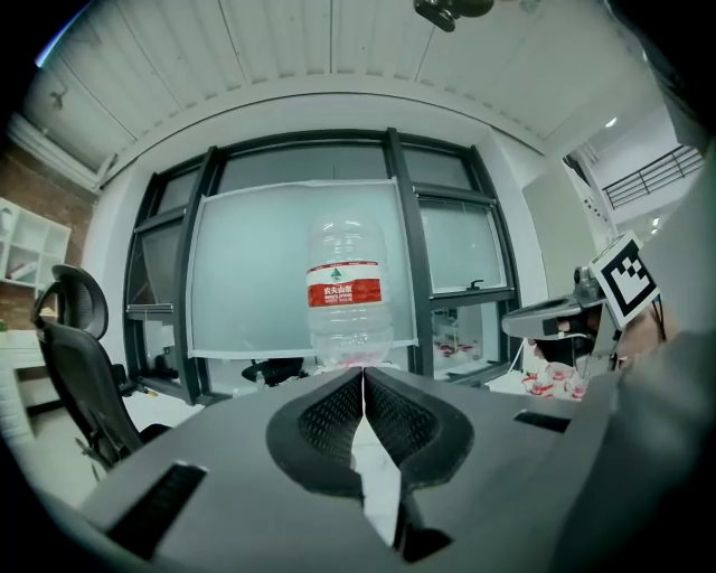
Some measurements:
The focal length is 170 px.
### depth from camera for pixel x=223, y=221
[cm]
101.2 cm

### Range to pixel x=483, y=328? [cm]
141.2 cm

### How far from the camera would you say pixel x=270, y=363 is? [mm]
1072 mm

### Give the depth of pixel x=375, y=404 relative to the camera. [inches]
3.6 in

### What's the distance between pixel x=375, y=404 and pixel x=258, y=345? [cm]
112.2 cm

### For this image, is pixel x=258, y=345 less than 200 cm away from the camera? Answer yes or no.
yes

